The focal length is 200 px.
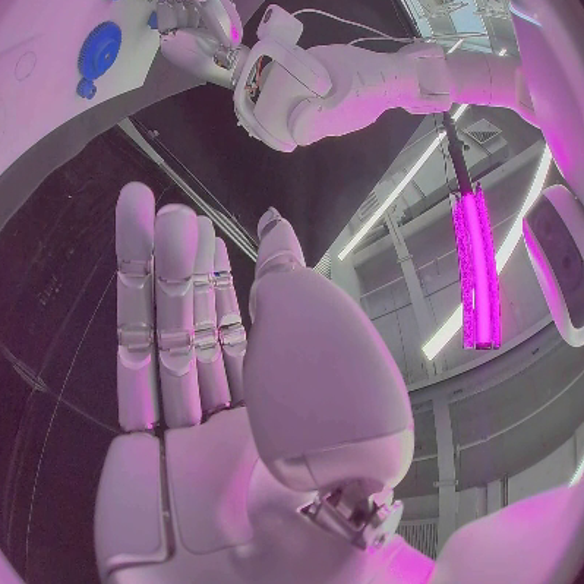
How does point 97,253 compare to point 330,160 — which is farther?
point 330,160

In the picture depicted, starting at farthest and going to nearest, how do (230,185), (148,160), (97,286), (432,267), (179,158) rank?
(432,267)
(230,185)
(179,158)
(148,160)
(97,286)

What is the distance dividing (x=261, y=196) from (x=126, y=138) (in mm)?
801

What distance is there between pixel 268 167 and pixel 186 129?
50.2cm

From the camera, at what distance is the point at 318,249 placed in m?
1.545

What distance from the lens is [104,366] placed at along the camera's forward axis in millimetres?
449

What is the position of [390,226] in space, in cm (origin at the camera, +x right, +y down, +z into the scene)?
(141.0, -73.7, 259.9)

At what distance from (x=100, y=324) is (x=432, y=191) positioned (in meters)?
3.928

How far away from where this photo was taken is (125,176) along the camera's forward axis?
0.569 metres

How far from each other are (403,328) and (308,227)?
6.564ft

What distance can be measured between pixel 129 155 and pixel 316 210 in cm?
114.9

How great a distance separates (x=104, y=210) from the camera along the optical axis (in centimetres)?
49.8

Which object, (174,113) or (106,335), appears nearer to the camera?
(106,335)

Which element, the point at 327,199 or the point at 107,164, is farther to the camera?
the point at 327,199

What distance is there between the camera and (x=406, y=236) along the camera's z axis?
278.0 centimetres

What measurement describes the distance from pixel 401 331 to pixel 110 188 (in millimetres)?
3120

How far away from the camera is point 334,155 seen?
3.754 feet

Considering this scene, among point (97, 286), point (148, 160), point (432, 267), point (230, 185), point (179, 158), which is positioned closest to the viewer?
point (97, 286)

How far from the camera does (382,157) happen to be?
1.228 meters

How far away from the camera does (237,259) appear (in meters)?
1.073

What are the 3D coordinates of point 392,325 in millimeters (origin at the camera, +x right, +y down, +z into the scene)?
(1446, 383, 2637)

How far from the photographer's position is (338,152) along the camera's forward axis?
3.746 feet

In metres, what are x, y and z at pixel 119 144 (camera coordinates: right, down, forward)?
(-0.717, -0.511, 0.537)
